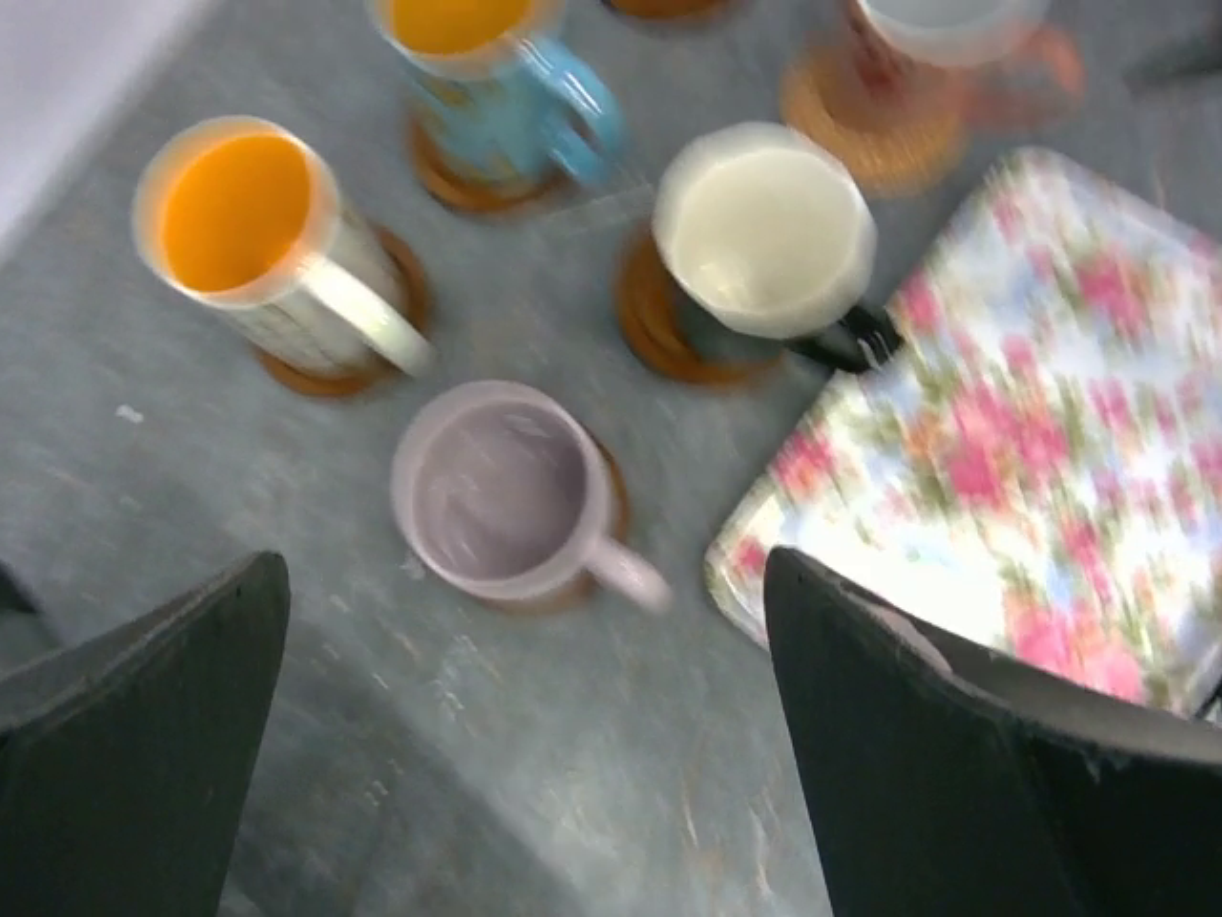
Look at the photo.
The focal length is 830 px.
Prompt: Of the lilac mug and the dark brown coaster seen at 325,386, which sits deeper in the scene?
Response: The dark brown coaster is the farther one.

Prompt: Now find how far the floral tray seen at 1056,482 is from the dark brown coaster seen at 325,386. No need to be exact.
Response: 15 in or so.

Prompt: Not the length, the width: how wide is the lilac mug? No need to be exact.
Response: roughly 3 in

